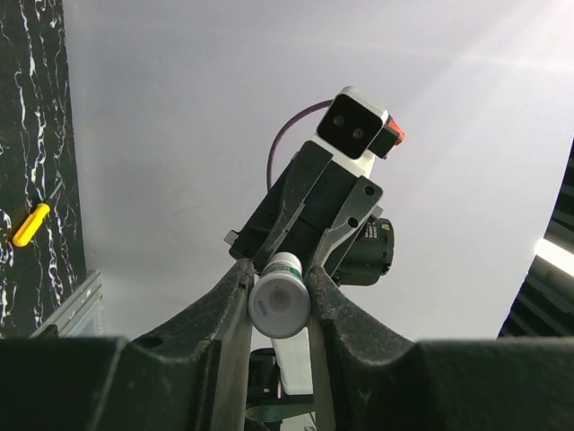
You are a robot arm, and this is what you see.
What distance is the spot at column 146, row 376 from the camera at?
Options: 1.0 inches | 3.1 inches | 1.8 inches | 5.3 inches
1.8 inches

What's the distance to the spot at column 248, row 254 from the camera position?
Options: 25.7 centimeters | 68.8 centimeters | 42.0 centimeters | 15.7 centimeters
25.7 centimeters

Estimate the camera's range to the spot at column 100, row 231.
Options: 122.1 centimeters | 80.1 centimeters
80.1 centimeters

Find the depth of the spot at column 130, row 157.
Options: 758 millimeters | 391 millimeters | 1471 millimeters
758 millimeters

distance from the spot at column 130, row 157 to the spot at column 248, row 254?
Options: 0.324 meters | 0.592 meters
0.592 meters

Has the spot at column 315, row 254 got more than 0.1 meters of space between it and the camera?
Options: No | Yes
Yes

